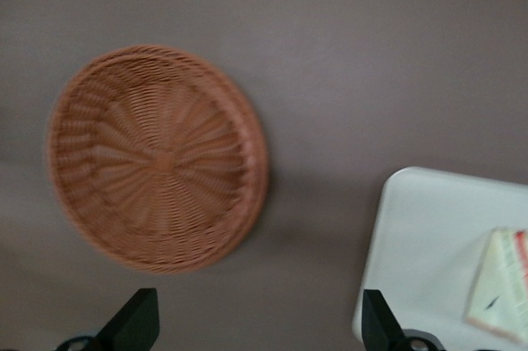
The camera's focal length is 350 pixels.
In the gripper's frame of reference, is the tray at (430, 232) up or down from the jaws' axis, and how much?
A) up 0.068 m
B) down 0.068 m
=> B) down 0.068 m
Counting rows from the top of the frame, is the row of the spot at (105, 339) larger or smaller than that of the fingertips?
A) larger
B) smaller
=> A) larger
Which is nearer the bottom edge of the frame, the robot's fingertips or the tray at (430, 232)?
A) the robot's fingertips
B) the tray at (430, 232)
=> A) the robot's fingertips
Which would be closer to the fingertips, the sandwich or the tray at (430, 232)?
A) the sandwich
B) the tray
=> B) the tray
